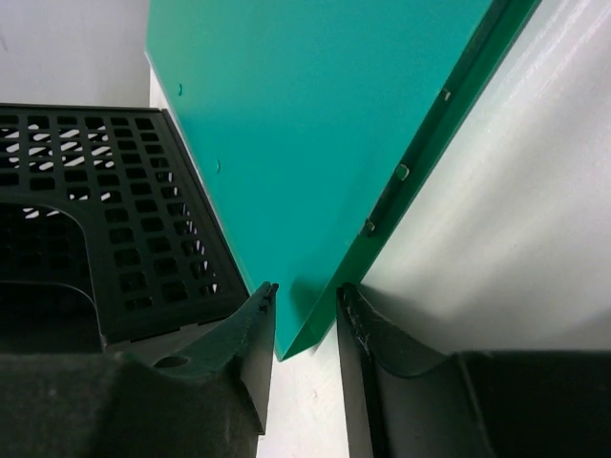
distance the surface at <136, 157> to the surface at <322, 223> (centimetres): 22.6
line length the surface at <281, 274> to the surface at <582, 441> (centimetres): 14.1
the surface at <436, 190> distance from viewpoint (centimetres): 11.0
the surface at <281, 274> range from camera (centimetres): 16.6
